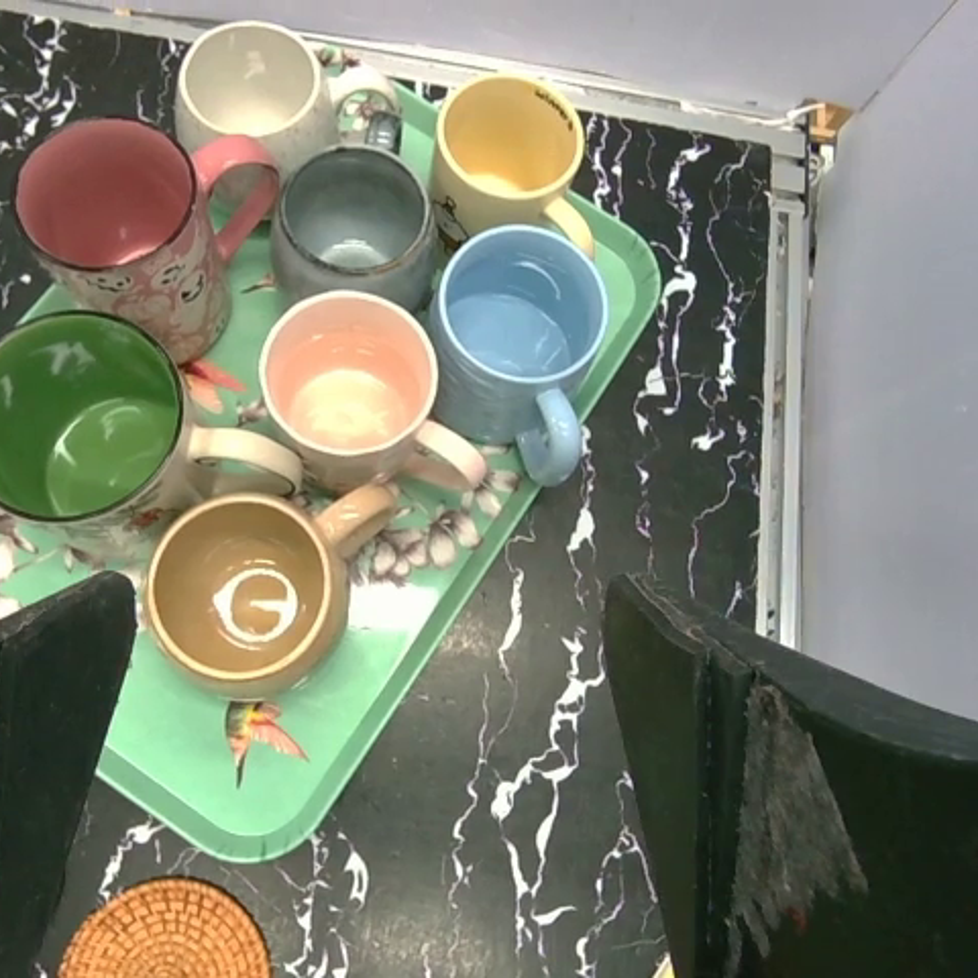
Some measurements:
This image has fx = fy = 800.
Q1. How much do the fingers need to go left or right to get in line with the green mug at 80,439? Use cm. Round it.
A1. Left by 17 cm.

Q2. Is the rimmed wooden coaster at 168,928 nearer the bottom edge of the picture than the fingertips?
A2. Yes.

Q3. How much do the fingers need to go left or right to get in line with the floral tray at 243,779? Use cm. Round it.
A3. Left by 8 cm.

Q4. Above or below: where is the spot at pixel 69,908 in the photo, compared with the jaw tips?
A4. Below.

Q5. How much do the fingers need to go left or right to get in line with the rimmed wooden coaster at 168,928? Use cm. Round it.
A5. Left by 12 cm.

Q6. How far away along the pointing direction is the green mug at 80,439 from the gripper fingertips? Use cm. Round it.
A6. 22 cm.

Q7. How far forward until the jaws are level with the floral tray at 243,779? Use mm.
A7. 76 mm.

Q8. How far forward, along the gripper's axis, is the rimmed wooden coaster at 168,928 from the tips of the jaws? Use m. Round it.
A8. 0.01 m.

